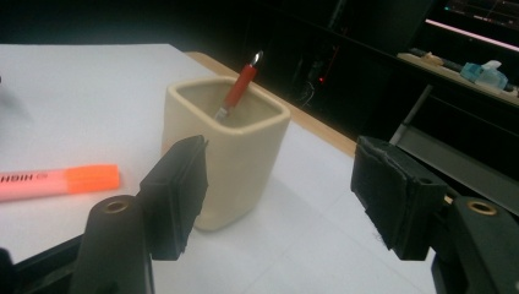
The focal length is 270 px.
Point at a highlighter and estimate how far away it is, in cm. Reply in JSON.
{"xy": [58, 181], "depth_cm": 22.0}
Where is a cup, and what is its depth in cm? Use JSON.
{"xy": [227, 152], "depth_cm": 17.9}
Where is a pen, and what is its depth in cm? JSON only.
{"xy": [239, 92], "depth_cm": 23.3}
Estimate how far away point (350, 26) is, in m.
1.790
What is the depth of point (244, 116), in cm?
25.4
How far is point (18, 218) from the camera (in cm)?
19.9
